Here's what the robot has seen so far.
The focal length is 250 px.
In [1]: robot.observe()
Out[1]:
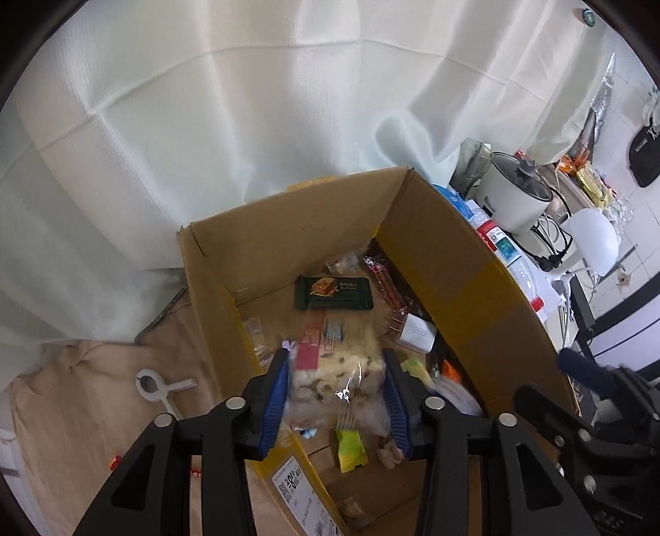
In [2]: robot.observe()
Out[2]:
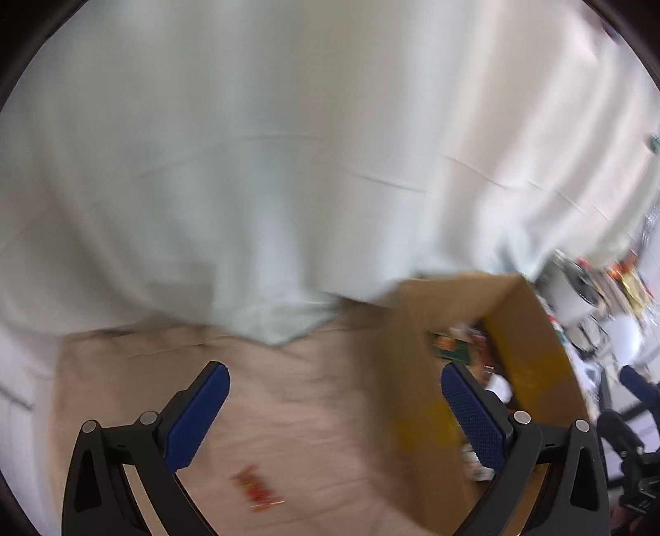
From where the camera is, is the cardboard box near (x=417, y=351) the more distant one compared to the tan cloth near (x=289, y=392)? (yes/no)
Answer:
No.
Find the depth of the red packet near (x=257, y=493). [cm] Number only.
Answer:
24.5
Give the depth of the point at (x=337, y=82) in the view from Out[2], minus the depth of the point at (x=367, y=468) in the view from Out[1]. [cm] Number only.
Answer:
-9.9
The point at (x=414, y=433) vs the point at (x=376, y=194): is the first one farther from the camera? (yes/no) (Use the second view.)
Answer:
Yes.
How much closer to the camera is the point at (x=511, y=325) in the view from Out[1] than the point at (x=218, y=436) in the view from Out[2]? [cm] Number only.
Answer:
8.6
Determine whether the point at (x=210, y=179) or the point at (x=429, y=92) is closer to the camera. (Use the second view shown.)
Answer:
point at (x=429, y=92)
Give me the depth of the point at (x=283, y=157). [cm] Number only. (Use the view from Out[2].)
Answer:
23.1
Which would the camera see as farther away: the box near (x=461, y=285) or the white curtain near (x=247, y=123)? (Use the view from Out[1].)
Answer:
box
